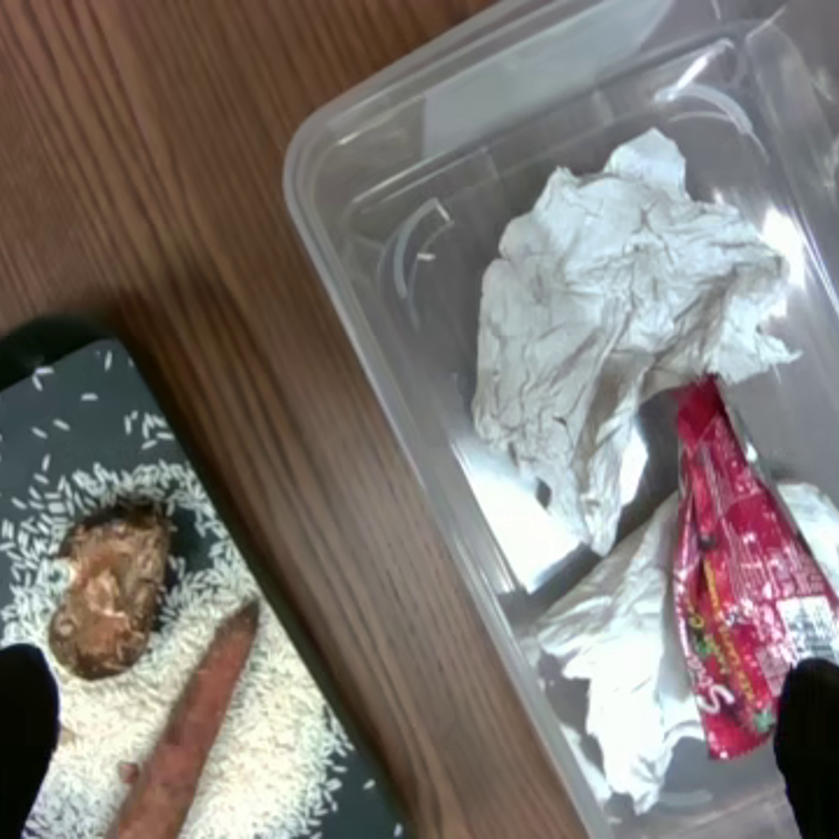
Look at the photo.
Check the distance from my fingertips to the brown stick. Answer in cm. ~22.3 cm
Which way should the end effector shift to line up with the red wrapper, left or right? right
